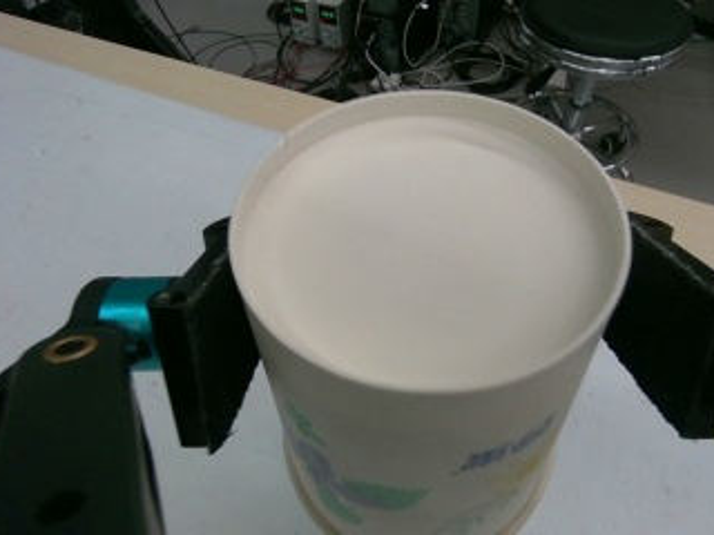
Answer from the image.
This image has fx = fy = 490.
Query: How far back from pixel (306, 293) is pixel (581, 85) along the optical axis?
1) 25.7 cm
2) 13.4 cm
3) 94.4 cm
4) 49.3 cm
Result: 3
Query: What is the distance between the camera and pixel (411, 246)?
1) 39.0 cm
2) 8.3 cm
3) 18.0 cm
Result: 2
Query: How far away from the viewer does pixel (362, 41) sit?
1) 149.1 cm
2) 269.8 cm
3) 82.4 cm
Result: 1
